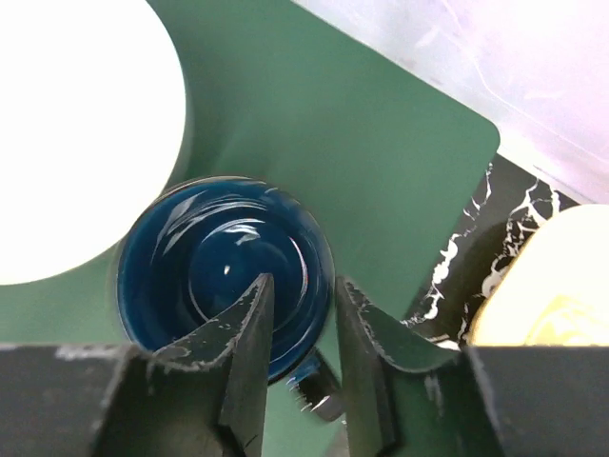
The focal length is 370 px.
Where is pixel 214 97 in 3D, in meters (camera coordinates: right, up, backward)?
(-0.061, 0.088, -0.242)

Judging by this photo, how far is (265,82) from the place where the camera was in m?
0.24

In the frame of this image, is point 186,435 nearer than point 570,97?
Yes

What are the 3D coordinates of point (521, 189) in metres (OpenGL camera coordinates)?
(0.143, 0.029, -0.248)

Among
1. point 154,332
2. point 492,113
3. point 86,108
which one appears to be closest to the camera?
point 154,332

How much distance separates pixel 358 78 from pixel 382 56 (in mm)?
23

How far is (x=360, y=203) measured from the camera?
241 mm

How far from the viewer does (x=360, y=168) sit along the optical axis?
243mm

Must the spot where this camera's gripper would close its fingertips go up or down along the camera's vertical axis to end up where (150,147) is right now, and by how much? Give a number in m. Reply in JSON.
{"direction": "up", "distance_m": 0.058}

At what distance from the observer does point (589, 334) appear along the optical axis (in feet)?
0.78

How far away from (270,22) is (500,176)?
0.19m

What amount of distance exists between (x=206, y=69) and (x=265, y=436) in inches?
9.28

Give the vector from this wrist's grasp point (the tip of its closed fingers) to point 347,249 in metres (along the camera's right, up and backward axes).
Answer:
(0.027, 0.008, -0.088)

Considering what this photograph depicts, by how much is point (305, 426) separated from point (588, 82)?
9.55 inches

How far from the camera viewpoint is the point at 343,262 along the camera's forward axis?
0.776 ft

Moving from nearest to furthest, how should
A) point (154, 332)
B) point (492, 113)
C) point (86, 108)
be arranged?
point (154, 332)
point (86, 108)
point (492, 113)

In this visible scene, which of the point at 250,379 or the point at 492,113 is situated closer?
the point at 250,379

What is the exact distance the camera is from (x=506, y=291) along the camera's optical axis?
20.8 cm

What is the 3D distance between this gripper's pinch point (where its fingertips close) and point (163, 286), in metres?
0.06

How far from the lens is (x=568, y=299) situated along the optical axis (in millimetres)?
239

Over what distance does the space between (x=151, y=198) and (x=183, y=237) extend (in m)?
0.02

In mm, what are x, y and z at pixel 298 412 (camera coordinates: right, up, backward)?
(-6, -110, -227)

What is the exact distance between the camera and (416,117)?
0.812 ft

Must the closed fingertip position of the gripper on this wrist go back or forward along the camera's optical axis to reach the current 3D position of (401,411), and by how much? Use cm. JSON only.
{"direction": "back", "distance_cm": 9.7}

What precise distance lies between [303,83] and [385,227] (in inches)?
4.30

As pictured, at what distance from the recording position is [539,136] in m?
0.23

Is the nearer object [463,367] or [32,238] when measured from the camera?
[463,367]
